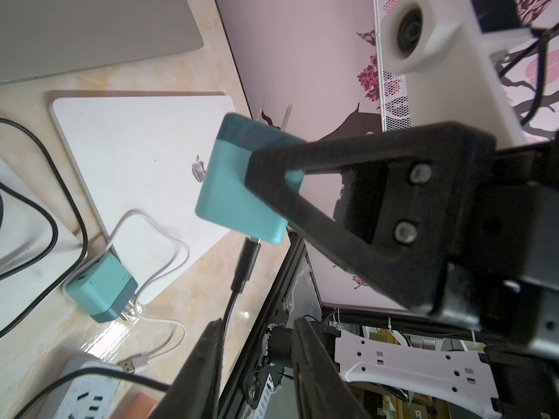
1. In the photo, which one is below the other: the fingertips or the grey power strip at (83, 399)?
the grey power strip at (83, 399)
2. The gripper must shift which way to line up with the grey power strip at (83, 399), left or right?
left
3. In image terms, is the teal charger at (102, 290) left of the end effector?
yes
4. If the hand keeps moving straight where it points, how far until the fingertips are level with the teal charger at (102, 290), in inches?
3.7
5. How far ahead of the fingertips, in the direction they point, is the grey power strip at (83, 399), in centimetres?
4.2
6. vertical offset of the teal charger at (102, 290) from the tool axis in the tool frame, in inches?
down: 2.9
